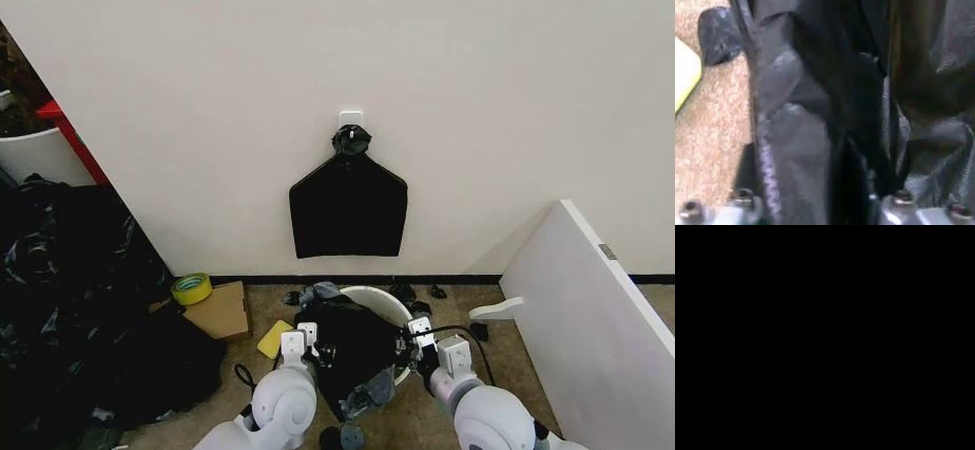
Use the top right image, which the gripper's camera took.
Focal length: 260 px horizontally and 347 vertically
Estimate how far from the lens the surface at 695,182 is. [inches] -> Roughly 11.4 in.
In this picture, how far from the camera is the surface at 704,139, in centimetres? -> Close to 30.5 cm.
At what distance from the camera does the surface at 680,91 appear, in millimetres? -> Approximately 288 mm.
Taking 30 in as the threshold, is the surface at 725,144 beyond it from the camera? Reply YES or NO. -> NO
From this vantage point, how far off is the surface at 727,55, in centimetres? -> The depth is 33.5 cm.
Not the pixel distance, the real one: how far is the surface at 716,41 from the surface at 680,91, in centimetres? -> Somewhere around 7.3 cm.
